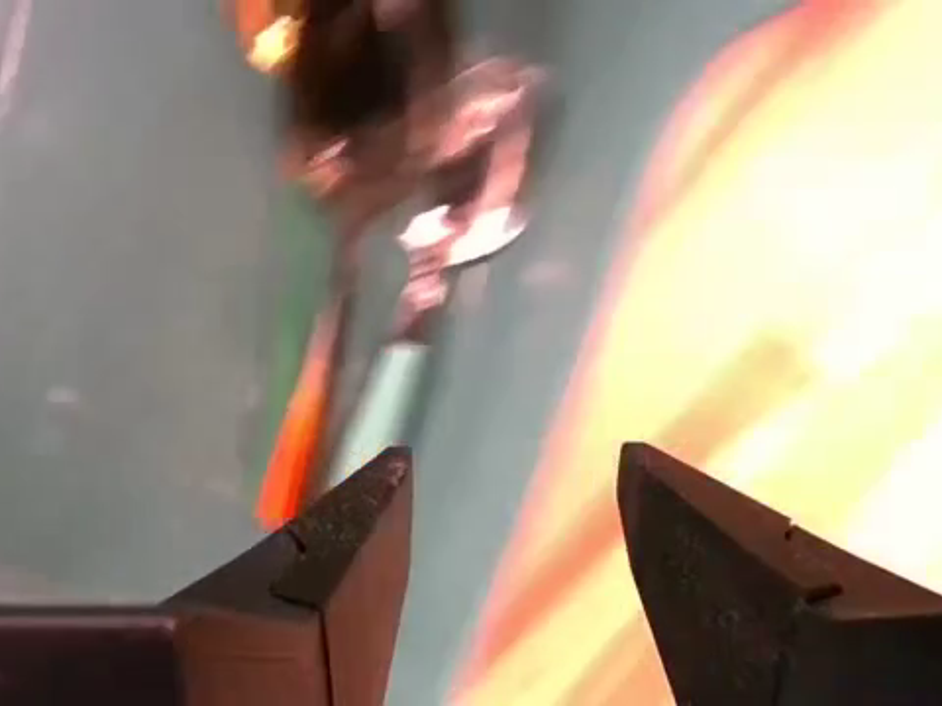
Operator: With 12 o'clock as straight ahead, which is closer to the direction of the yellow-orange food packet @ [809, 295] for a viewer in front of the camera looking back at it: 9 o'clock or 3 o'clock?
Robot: 9 o'clock
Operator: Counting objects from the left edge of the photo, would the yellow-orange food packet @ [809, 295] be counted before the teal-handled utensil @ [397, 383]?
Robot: no
